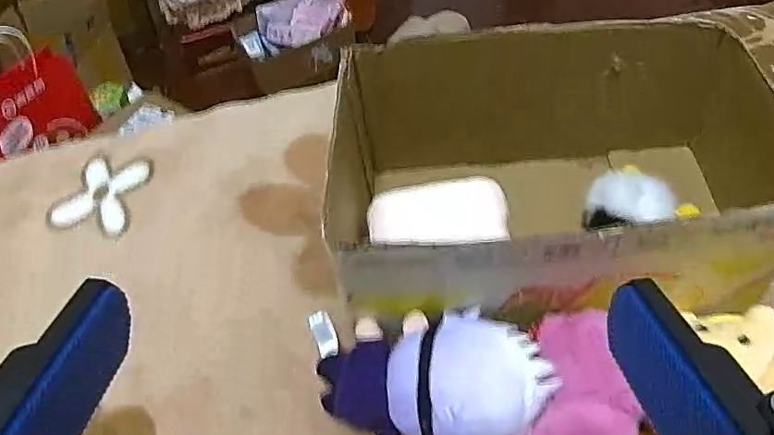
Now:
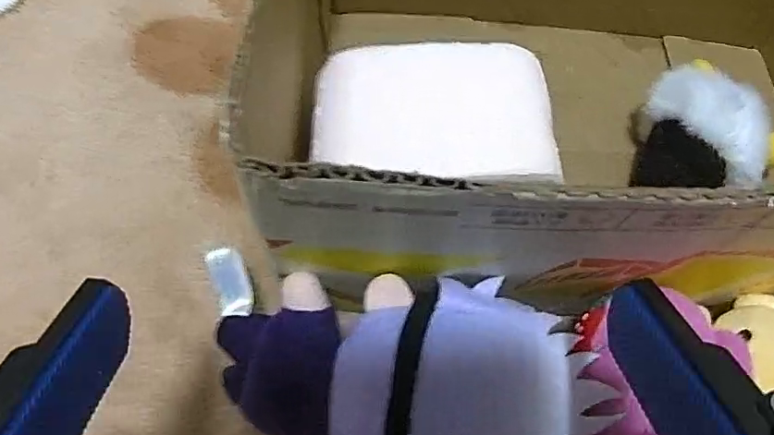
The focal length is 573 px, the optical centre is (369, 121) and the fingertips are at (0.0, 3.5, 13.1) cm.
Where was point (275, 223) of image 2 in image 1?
[351, 281]
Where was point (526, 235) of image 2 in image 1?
[494, 272]
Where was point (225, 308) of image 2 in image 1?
[322, 353]
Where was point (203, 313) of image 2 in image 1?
[307, 365]
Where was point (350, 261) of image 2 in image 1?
[395, 302]
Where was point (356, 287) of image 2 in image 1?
[397, 322]
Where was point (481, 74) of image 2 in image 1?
[464, 197]
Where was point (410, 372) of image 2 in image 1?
[428, 362]
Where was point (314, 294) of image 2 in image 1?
[374, 330]
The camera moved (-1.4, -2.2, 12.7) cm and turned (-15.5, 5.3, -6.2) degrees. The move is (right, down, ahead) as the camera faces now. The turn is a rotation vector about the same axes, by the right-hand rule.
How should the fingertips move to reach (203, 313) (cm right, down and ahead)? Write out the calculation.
In image 1: (307, 365)
Lens distortion: too large to triangulate
Estimated depth ~ 19.2 cm
Right of the camera ~ -6.0 cm
Down from the camera ~ 6.9 cm
Offset = (right, down, depth) - fingertips = (-6.0, 6.9, 19.2) - (0.0, 3.5, 13.1) = (-6.0, 3.4, 6.1) cm
Between the fingers? no
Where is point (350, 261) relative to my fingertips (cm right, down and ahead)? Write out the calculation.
In image 1: (395, 302)
Lens distortion: too large to triangulate
Estimated depth ~ 14.6 cm
Right of the camera = (x - centre x) * depth / focal length = (350 - 369) * 14.6 / 573 = -0.5 cm
Down from the camera = (y - centre y) * depth / focal length = (261 - 121) * 14.6 / 573 = 3.6 cm
Offset = (right, down, depth) - fingertips = (-0.5, 3.6, 14.6) - (0.0, 3.5, 13.1) = (-0.5, 0.1, 1.5) cm
Between the fingers? maybe
